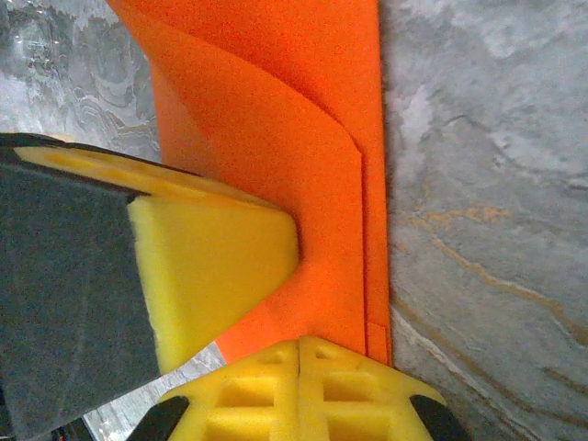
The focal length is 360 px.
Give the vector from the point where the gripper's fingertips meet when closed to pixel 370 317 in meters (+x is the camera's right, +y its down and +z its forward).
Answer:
(0.015, -0.014, -0.015)

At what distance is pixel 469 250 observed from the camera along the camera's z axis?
0.06m

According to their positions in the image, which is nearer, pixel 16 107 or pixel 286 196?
pixel 286 196

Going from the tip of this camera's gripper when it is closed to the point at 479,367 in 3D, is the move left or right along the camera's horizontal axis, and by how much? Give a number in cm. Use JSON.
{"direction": "right", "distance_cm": 3.2}

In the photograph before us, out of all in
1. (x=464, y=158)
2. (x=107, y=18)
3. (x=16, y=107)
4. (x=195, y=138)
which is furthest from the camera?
(x=16, y=107)

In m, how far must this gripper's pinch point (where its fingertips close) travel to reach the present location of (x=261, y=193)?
0.04

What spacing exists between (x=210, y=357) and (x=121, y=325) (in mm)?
76

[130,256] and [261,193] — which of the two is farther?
[261,193]

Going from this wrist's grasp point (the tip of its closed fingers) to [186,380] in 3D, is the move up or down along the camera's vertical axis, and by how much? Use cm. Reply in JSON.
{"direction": "down", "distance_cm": 3.4}

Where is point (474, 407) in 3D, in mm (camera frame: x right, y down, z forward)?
(34, 35, 67)

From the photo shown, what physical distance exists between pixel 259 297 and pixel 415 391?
3.7cm

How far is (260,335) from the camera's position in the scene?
10.8cm

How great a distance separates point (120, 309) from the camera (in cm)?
6.7

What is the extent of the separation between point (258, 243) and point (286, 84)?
0.118 ft

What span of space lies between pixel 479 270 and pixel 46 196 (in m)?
0.08

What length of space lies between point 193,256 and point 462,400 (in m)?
0.06

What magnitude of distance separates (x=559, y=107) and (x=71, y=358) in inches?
3.65

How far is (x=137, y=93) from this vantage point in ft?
0.47

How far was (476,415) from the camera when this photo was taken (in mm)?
67

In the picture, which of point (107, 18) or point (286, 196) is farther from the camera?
point (107, 18)

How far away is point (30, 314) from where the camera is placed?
0.07m

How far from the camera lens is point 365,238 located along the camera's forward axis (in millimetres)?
75

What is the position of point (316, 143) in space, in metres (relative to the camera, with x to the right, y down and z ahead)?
(0.005, -0.017, 0.079)

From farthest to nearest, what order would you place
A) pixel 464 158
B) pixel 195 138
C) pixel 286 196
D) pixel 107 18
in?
pixel 107 18, pixel 195 138, pixel 286 196, pixel 464 158

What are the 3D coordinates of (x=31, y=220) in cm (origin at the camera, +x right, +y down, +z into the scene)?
(-4.6, 0.0, 6.2)

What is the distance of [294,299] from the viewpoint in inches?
3.72

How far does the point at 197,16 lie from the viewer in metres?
0.10
